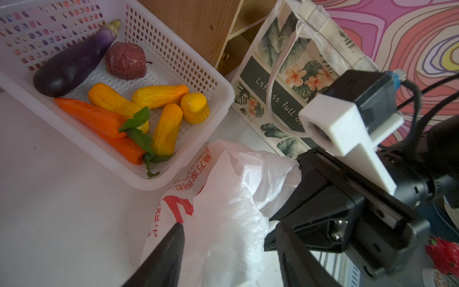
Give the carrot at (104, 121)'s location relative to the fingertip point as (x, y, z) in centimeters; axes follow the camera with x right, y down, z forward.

(-20.8, -8.2, 17.0)

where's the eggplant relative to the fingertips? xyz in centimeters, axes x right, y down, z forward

(-29.4, -17.2, 19.5)

